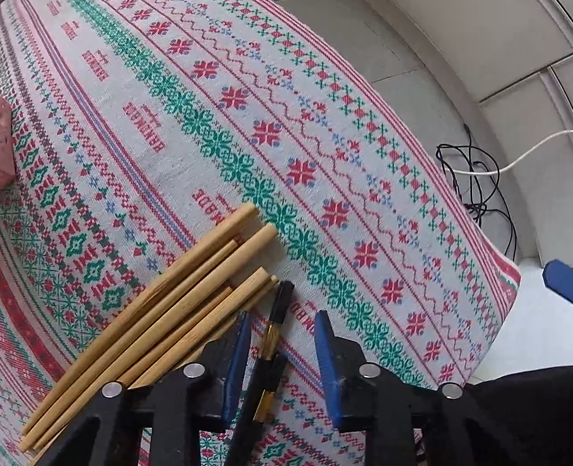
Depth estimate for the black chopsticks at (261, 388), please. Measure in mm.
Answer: 123mm
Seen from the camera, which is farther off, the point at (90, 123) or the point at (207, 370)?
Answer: the point at (90, 123)
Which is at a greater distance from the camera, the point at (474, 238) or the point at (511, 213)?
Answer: the point at (511, 213)
